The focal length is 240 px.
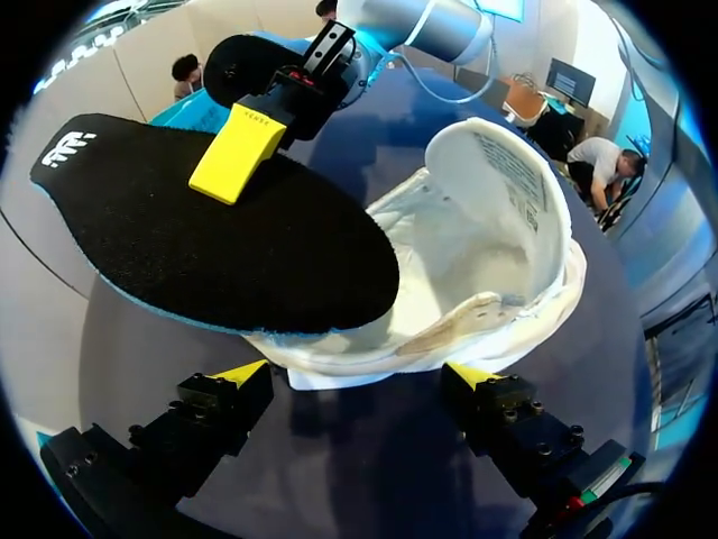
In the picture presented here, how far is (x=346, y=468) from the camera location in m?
0.14

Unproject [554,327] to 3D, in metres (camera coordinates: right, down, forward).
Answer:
(0.149, 0.039, 0.129)

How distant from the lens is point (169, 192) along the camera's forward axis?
62mm

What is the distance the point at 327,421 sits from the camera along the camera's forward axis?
16.0 cm

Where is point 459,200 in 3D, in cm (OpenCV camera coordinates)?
(5.4, -3.9, 11.2)

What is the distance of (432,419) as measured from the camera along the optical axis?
15.3 cm

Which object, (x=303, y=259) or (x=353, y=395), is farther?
(x=353, y=395)

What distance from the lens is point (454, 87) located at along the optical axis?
0.49m

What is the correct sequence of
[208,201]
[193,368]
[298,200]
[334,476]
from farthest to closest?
[193,368] > [334,476] > [298,200] > [208,201]

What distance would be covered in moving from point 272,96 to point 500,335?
185mm

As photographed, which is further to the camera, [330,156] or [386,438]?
[330,156]

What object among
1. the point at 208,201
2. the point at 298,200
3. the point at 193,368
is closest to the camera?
the point at 208,201

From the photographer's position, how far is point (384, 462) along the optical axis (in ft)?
0.46

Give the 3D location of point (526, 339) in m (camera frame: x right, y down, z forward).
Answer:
(0.118, 0.045, 0.130)

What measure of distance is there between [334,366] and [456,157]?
10.7 cm

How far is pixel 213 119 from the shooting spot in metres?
0.36

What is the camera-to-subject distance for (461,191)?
104 millimetres

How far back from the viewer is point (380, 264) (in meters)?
0.10

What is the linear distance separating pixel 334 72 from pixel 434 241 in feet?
0.42

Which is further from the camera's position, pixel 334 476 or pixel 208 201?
pixel 334 476

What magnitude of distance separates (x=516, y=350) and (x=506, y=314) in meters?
0.07

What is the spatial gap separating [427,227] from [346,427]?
0.16 m

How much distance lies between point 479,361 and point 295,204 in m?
0.16
